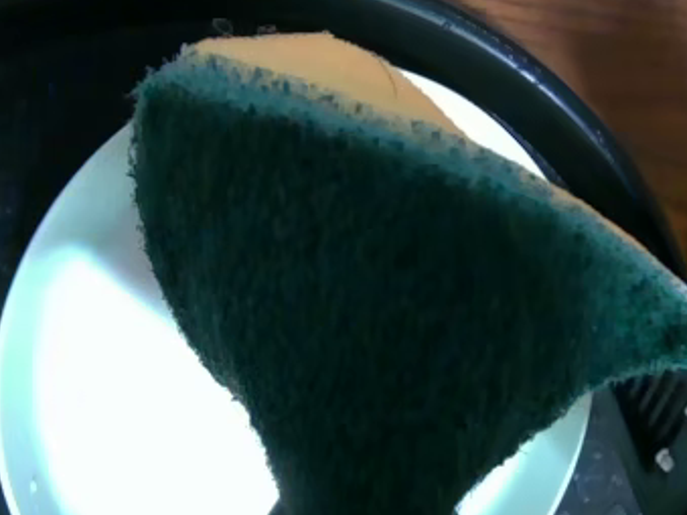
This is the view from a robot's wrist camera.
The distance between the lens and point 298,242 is 2.6 inches.
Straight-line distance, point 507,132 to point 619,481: 5.7 inches.
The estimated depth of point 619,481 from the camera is 10.1 inches.
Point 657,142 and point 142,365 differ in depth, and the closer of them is point 142,365.
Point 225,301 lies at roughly 2.7 inches from the camera.
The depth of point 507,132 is 9.2 inches.
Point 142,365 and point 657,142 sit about 8.5 inches from each other.
